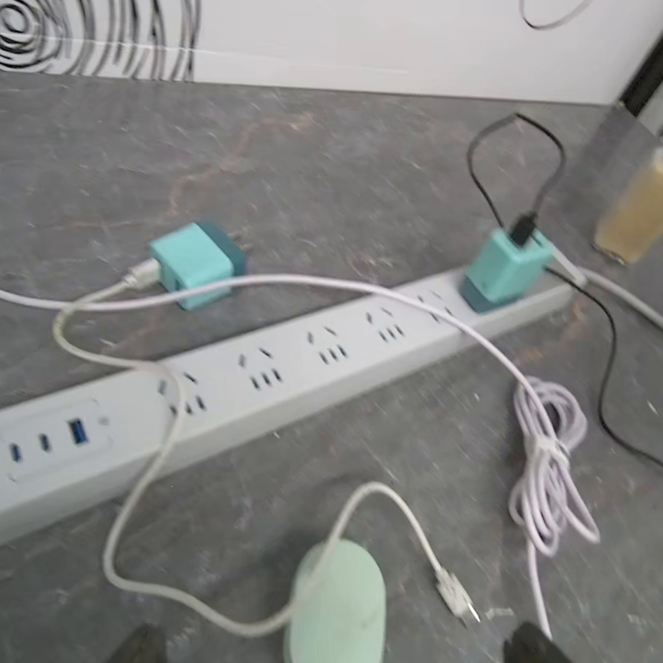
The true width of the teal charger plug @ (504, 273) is 3.8 cm.
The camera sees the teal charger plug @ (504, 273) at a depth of 29.7 cm.
